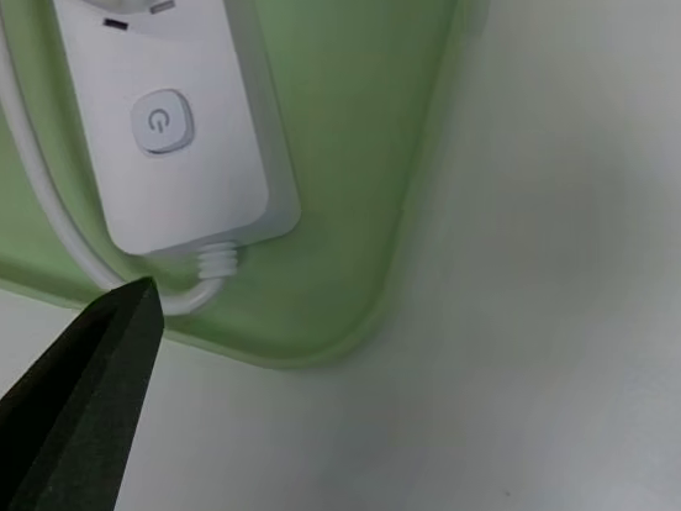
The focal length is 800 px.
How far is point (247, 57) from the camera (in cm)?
22.2
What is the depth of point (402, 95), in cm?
23.6
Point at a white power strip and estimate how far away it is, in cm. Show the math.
Location: (175, 101)
Edge pixels: (76, 90), (263, 47)
Span in the image = sqrt((263 - 76)**2 + (90 - 47)**2) = 192 px
Actual span ~ 5.4 cm
Distance from the camera = focal length * actual span / span in the image = 800 * 5.4 / 192 = 22.5 cm
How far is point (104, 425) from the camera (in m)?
0.10
